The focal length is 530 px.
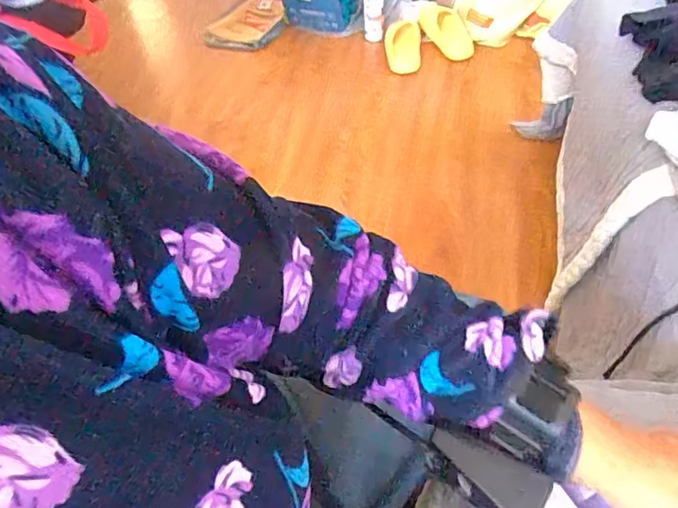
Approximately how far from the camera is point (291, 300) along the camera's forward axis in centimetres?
26.4

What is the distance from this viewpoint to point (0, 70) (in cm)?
17.3

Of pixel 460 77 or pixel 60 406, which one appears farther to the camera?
pixel 460 77

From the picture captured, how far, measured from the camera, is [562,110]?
4.090 ft

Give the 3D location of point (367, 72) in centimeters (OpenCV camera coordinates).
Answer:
(9.1, -57.6, 169.1)

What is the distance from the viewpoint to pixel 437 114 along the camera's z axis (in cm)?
151.9

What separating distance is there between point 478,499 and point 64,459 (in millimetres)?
217

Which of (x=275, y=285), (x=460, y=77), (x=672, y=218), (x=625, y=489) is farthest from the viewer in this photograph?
(x=460, y=77)

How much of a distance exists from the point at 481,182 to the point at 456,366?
39.76 inches

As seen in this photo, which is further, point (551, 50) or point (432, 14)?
point (432, 14)

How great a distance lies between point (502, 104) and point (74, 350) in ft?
4.708

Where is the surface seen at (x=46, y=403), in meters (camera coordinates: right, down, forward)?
(-0.090, 0.046, 0.161)

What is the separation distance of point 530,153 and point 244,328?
1098 millimetres

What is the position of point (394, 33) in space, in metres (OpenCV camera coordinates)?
(0.171, -0.680, 1.649)

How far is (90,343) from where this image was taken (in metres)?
0.177

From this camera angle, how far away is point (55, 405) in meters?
0.164

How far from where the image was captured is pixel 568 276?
2.516 ft

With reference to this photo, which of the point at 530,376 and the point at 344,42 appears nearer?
the point at 530,376

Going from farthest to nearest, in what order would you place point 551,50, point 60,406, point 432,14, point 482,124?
point 432,14, point 482,124, point 551,50, point 60,406

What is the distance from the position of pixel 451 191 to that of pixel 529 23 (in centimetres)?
70.5

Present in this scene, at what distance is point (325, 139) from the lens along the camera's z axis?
1.574 metres

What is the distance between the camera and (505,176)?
120.8 centimetres

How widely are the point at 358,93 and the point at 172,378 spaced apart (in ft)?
4.888
